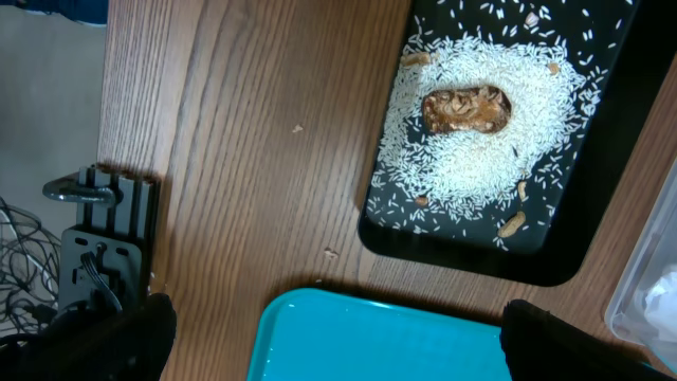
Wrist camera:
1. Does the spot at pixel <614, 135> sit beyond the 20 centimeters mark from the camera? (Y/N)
Y
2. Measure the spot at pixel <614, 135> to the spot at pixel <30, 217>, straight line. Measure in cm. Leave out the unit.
148.1
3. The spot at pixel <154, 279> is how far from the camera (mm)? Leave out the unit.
330
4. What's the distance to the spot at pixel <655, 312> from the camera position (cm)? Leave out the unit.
30.9
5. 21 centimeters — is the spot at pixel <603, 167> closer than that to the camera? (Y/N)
N
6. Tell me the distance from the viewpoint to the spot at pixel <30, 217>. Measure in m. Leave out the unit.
1.099
